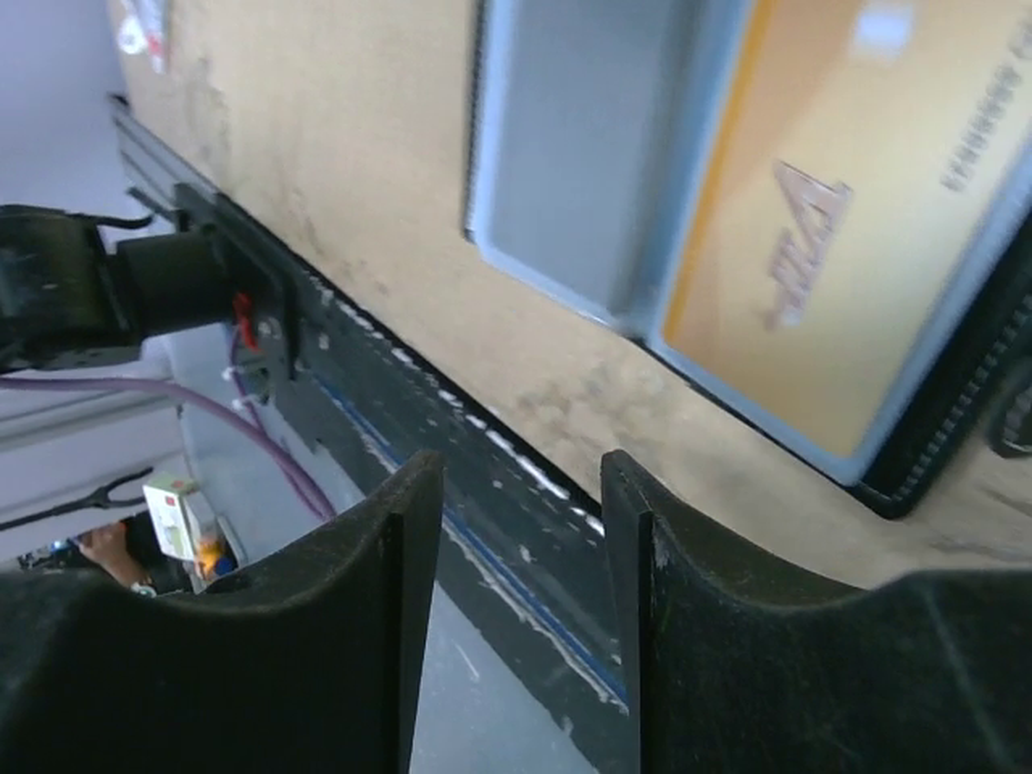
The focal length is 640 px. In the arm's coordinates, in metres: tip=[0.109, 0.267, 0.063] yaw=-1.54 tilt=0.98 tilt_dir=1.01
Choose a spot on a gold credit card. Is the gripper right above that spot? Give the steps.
Gold credit card: pixel (873, 141)
Going straight down, the gripper lands at: (665, 405)
Offset right in the picture ≈ 0.049 m
Offset up in the picture ≈ 0.072 m
Picture right, in the arm's axes = (cos(yaw), sin(yaw)) = (cos(-1.54), sin(-1.54)) = (0.031, -1.000)
Picture up, in the arm's axes = (-sin(yaw), cos(yaw)) = (1.000, 0.031)
Move = offset right × picture right + offset up × picture up = 0.049 × (0.031, -1.000) + 0.072 × (1.000, 0.031) = (0.074, -0.047) m
New position = tip + move = (0.109, 0.267) + (0.074, -0.047) = (0.183, 0.220) m
Length of the move = √(0.074² + (-0.047)²) = 0.088 m
Lined up (within 0.02 m)? 0.088 ≥ 0.02, so no
